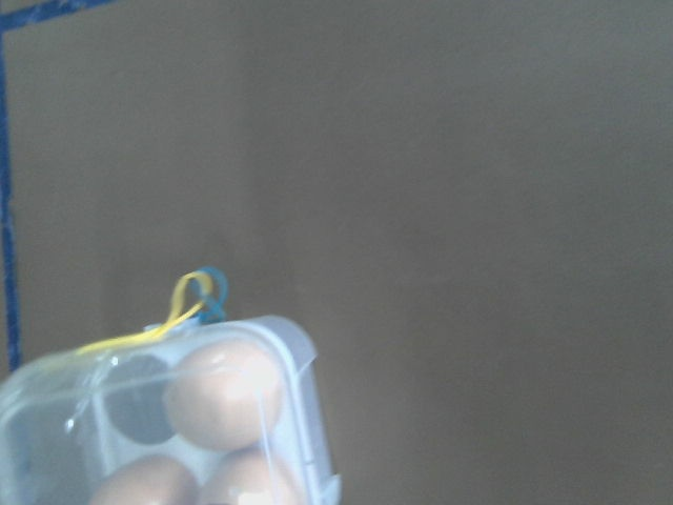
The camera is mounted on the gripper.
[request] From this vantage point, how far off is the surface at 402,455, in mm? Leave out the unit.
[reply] 217
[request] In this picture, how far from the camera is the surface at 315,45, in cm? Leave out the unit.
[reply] 23
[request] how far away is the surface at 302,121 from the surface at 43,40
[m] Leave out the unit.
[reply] 0.16
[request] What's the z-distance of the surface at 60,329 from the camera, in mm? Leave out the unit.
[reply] 268
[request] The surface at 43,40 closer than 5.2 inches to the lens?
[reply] No.
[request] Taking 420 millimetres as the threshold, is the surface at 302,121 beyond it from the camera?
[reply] No.
